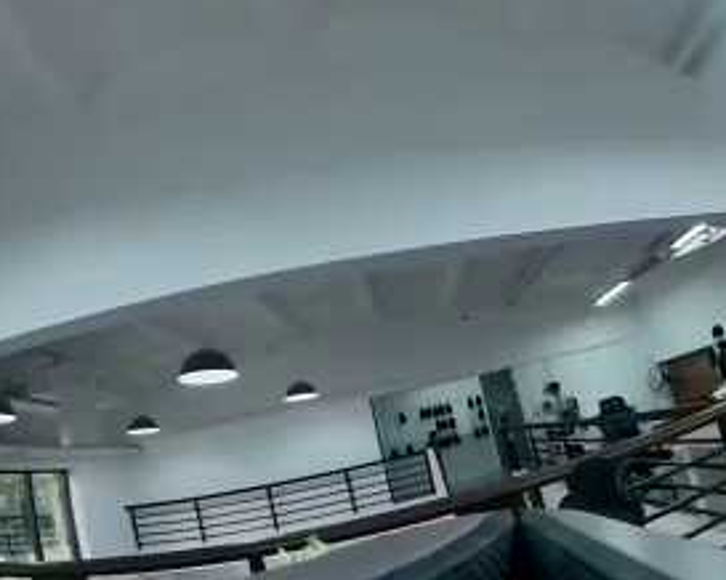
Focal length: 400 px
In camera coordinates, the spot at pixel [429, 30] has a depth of 2532 millimeters.
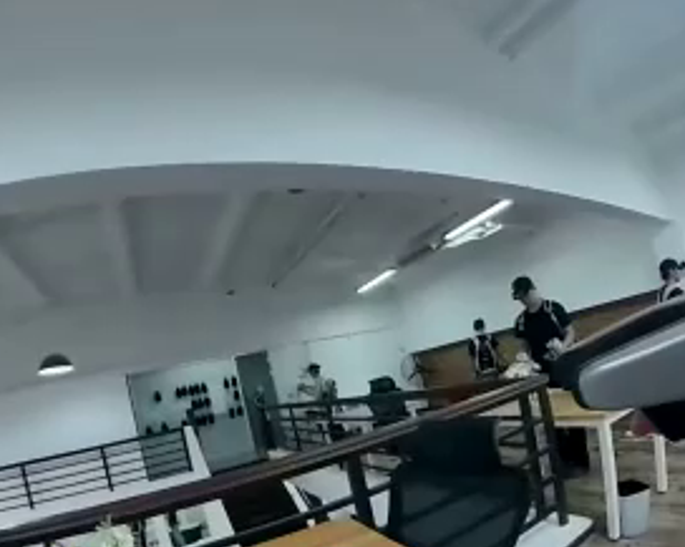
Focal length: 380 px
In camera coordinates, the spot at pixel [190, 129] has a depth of 1497 millimeters.
